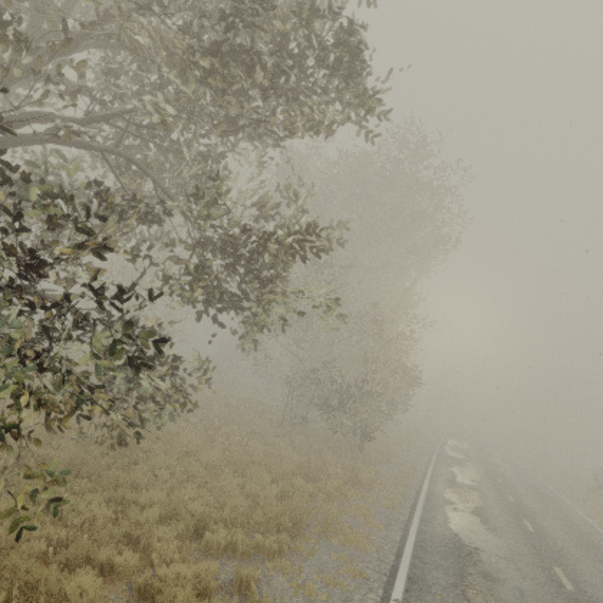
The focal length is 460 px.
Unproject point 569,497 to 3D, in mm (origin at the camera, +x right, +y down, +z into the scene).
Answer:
(16480, 12103, 26672)

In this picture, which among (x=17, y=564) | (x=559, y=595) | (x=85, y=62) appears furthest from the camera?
(x=559, y=595)

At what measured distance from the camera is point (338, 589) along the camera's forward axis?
760 centimetres

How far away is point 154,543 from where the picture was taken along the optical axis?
7087 millimetres

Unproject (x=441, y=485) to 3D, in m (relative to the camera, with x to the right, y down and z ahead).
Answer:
(5.97, 7.89, 18.64)

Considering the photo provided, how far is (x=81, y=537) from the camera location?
697cm

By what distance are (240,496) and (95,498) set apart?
12.6ft

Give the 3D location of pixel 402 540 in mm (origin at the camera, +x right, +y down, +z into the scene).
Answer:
(2522, 5950, 10778)

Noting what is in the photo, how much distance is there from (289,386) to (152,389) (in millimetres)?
17034

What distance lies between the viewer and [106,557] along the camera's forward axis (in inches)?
262

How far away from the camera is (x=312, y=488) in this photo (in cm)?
1294

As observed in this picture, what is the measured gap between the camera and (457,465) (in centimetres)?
2599

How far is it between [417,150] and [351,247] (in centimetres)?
631

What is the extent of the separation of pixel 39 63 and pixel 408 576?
33.4 ft

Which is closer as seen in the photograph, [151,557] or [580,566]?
[151,557]

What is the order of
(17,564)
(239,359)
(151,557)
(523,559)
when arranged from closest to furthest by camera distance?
(17,564)
(151,557)
(523,559)
(239,359)

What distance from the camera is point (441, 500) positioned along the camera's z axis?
15.9 m

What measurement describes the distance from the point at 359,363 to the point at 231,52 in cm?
1685

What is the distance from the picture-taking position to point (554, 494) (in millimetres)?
24971

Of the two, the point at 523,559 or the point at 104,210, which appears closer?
the point at 104,210

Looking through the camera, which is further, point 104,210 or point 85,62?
point 104,210

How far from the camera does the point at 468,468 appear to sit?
84.7ft
